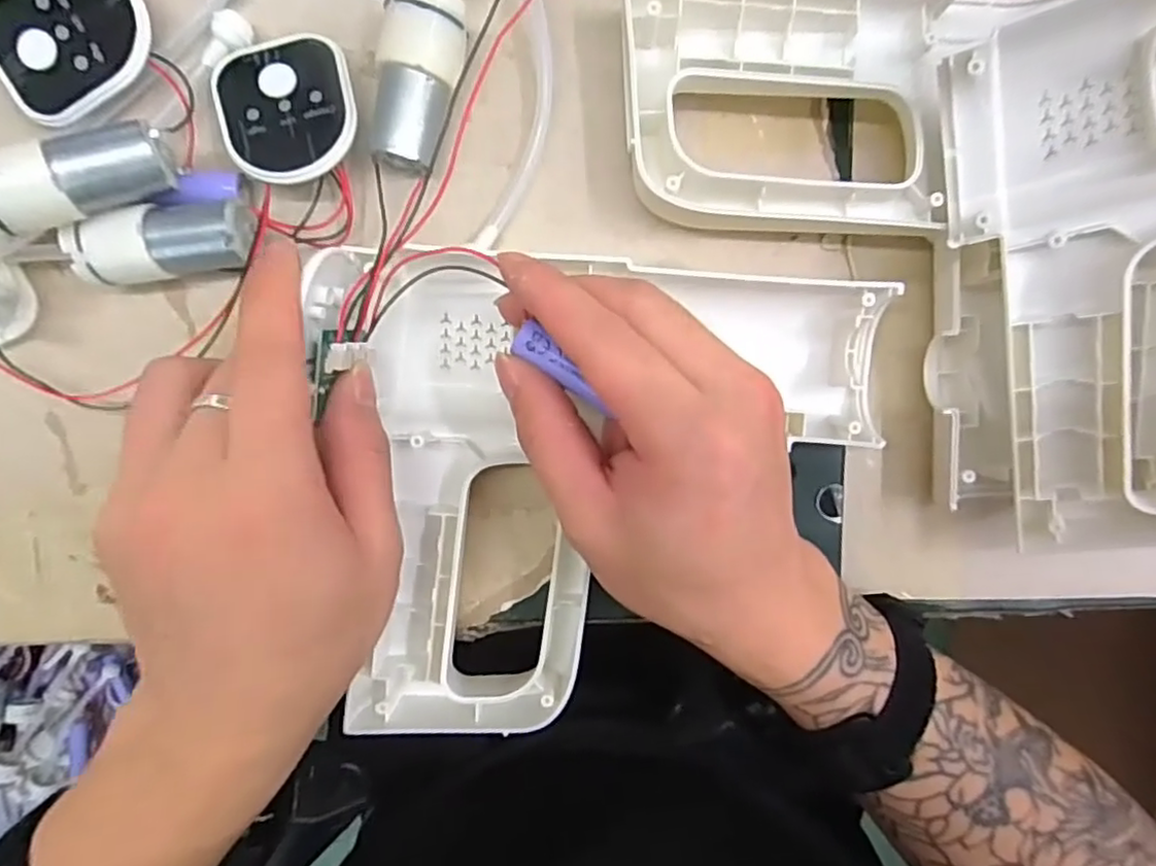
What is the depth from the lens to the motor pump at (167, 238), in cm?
24.6
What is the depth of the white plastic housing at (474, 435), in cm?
25.6
